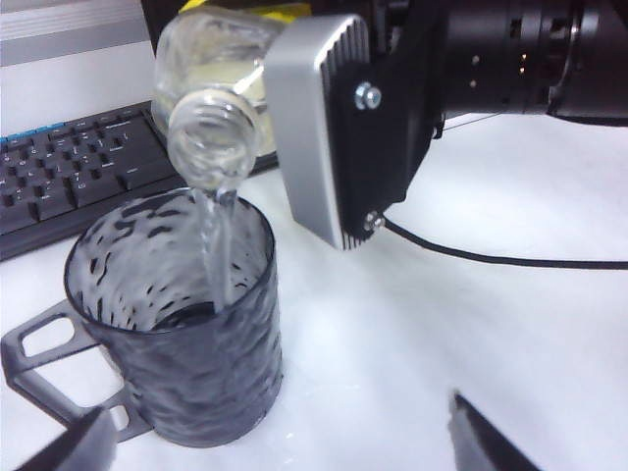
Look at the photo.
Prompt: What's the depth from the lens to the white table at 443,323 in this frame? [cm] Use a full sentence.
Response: Along the camera's viewing axis, the white table at 443,323 is 26.1 centimetres out.

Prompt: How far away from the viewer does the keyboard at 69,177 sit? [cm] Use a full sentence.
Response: The camera is separated from the keyboard at 69,177 by 32.4 centimetres.

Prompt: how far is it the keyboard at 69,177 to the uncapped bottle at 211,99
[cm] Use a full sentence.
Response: The real-world distance between the keyboard at 69,177 and the uncapped bottle at 211,99 is approximately 23.6 centimetres.

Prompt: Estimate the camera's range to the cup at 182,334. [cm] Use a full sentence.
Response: Relative to the camera, the cup at 182,334 sits at a depth of 14.6 centimetres.

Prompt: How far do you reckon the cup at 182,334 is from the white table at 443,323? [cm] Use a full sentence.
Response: The vector from the cup at 182,334 to the white table at 443,323 has a length of 16.5 centimetres.

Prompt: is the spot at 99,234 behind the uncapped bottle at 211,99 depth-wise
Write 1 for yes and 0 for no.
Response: 1

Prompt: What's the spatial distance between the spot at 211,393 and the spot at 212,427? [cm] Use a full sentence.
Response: The vector from the spot at 211,393 to the spot at 212,427 has a length of 2.8 centimetres.

